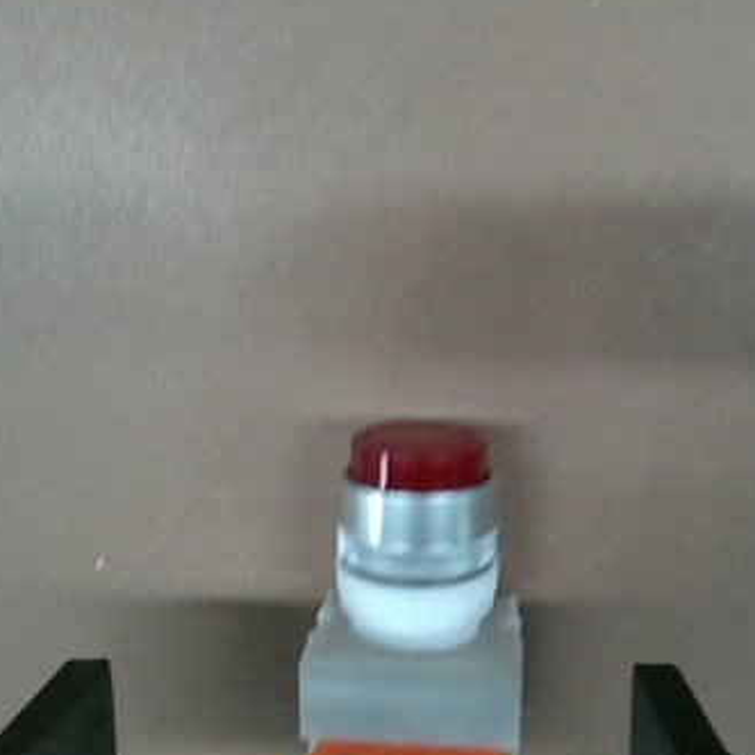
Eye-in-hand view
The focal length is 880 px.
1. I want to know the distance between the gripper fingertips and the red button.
2.4 centimeters
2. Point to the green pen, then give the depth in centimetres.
green pen not visible
